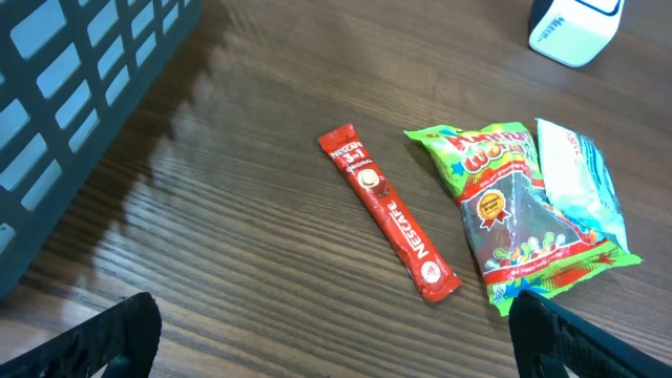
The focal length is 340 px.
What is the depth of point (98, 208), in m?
0.221
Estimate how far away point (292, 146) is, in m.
0.283
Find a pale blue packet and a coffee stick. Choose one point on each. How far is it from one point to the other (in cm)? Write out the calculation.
Pale blue packet: at (580, 180), depth ≈ 30.1 cm
Coffee stick: at (390, 214), depth ≈ 26.1 cm
Gap across the image ≈ 17.9 cm
Depth gap = 30.1 − 26.1 = 4.0 cm
Distance = √(gap across the image² + depth gap²) = √(17.9² + 4.0²) = 18.3 cm
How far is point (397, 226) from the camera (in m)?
0.257
